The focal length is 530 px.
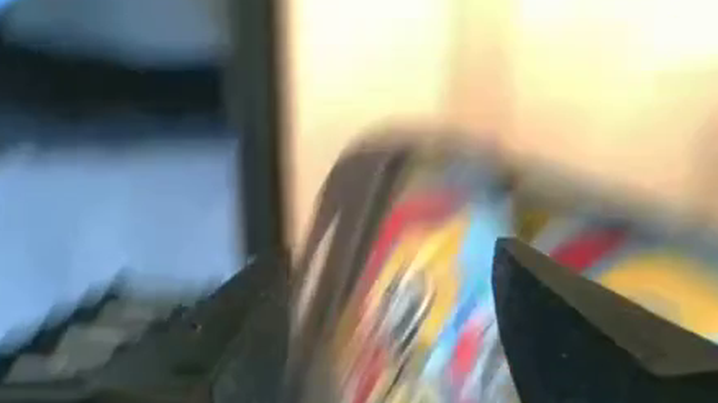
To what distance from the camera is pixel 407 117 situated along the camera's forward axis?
219mm

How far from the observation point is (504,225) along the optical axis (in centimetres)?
15.7

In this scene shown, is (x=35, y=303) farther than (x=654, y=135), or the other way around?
(x=35, y=303)

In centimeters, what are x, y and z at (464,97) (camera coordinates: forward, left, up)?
(21.3, -4.2, 4.2)

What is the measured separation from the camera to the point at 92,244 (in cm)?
119.0

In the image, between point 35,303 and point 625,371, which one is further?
point 35,303

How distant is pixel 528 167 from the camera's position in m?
0.21

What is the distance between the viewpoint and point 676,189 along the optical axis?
204 mm

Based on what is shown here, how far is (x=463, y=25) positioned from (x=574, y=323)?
6.13 inches

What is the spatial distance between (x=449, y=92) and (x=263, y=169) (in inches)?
3.43

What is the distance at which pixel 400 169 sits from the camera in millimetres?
172

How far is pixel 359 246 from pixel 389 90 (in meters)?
0.08

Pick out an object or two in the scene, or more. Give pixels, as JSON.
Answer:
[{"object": "noodles", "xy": [472, 295]}]

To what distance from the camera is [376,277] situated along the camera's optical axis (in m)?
0.17

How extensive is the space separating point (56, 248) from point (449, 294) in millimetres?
1304

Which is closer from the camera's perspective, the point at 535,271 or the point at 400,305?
the point at 535,271

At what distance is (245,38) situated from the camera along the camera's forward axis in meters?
0.22

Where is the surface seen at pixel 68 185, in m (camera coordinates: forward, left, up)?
(1.173, 0.659, 0.035)
